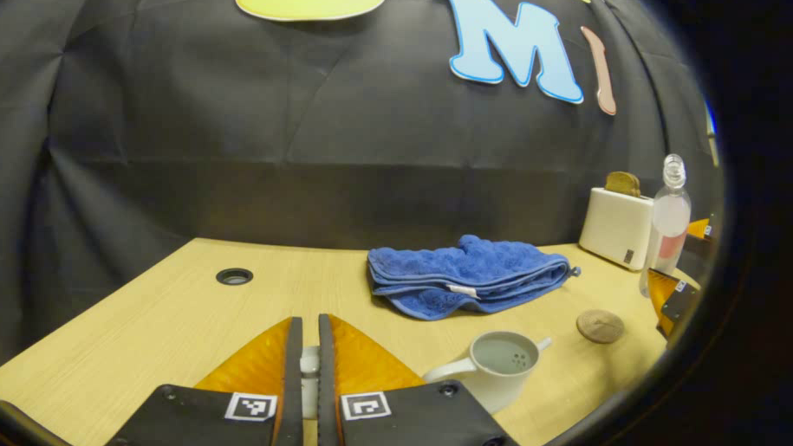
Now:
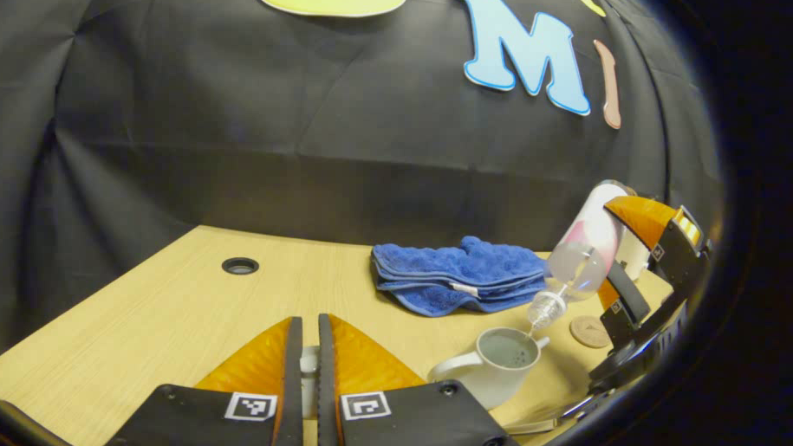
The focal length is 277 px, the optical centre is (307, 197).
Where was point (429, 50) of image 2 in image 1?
[413, 48]
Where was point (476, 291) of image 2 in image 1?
[474, 292]
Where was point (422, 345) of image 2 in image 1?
[420, 347]
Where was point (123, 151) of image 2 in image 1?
[116, 167]
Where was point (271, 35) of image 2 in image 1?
[253, 43]
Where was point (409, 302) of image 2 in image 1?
[405, 306]
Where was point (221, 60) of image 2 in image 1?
[205, 71]
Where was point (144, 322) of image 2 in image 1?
[138, 334]
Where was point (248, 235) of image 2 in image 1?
[243, 246]
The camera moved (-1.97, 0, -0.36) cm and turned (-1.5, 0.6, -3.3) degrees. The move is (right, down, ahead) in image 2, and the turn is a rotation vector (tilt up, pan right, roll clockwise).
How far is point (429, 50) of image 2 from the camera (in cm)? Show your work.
Match in image 1: (413, 48)
Lens distortion: too large to triangulate
Estimated depth ≈ 42.5 cm
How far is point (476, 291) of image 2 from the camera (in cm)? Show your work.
Match in image 1: (474, 292)
Lens distortion: too large to triangulate
Estimated depth ≈ 29.4 cm
